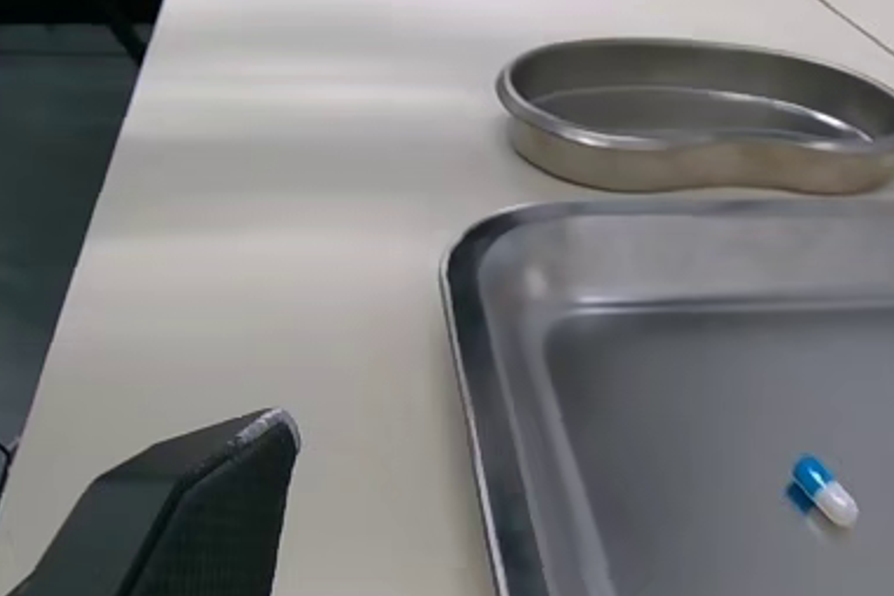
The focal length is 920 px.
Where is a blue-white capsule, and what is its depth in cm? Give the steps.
Location: (820, 486)
Edge pixels: (796, 463), (853, 519)
Apparent size = √((853 − 796)² + (519 − 463)²) = 80 px
True size ≈ 1.9 cm
Depth = focal length × true size / apparent size = 920 × 1.9 / 80 = 21.9 cm
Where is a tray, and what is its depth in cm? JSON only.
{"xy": [653, 355], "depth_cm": 26.9}
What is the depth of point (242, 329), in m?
0.26
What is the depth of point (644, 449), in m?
0.24
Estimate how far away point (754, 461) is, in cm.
23.8
